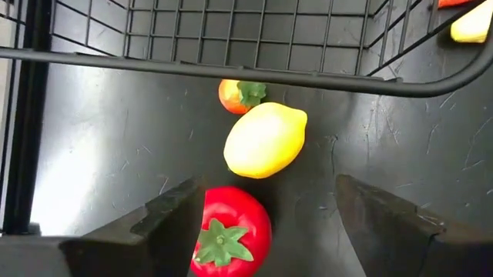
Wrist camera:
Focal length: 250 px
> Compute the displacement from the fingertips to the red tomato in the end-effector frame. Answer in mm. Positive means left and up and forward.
[+21, -59, +38]
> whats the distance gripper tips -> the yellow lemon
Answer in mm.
67
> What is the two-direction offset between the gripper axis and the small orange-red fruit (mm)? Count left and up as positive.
[+17, +23]
